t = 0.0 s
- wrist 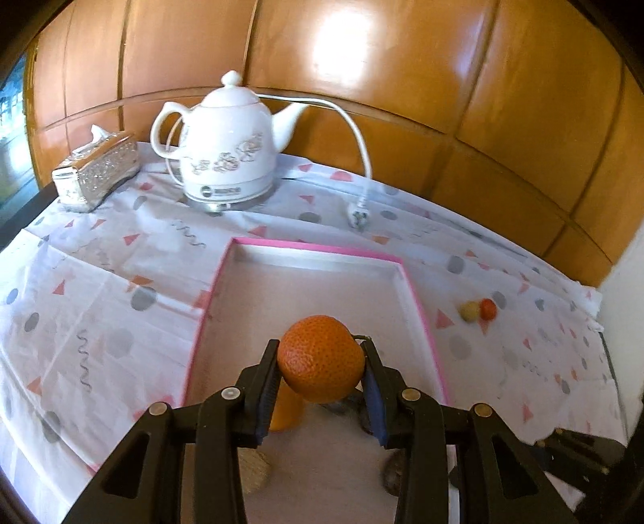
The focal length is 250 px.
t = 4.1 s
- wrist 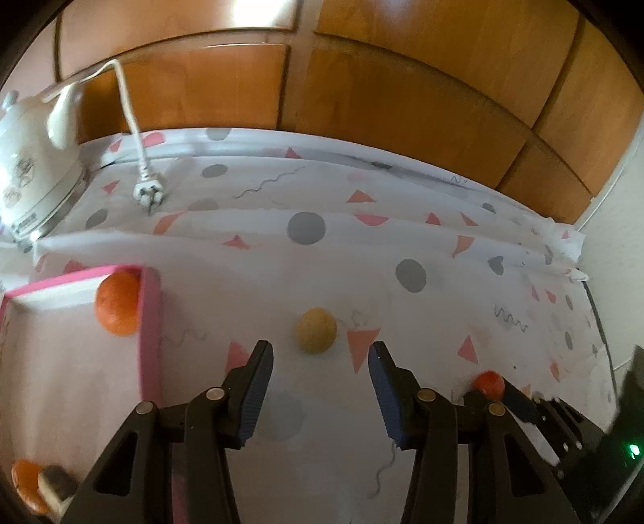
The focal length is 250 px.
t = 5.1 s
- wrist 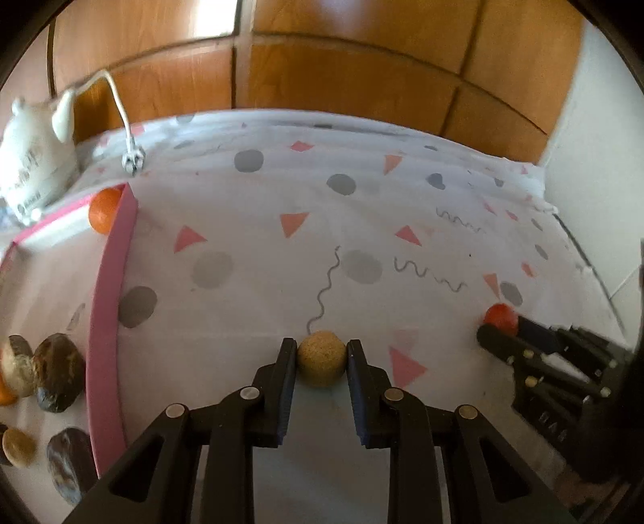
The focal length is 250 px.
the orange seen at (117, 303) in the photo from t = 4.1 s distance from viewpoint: 10.5 cm.
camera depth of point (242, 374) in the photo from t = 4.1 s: 8.9 cm.
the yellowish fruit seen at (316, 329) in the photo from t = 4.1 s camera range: 14.4 cm.
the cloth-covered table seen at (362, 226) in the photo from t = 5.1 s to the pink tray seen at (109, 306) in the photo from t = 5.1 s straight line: 19.7 cm.
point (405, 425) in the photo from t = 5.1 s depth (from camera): 6.2 cm.
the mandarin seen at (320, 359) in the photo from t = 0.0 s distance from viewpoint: 9.0 cm.
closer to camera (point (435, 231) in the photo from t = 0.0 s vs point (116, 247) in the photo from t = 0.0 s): Point (116, 247) in the photo from t = 0.0 s.
